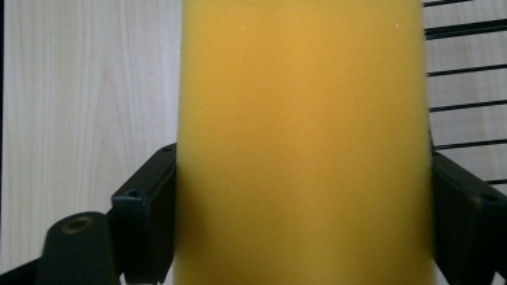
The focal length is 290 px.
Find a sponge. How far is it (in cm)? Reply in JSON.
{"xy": [304, 143], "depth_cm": 7.2}
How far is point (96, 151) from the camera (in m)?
0.179
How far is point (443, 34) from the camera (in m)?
0.173
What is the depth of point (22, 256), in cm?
17.4
